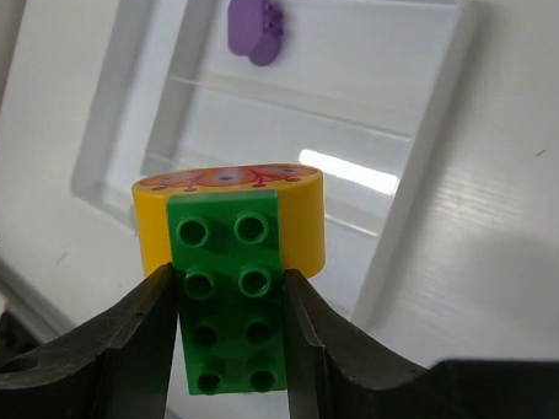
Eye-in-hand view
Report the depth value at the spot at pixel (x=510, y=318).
327 mm

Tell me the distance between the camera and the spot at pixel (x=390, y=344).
371 mm

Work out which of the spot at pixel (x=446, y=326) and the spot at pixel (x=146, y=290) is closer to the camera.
the spot at pixel (x=146, y=290)

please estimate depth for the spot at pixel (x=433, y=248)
358 mm

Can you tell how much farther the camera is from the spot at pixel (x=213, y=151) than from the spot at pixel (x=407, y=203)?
122 mm

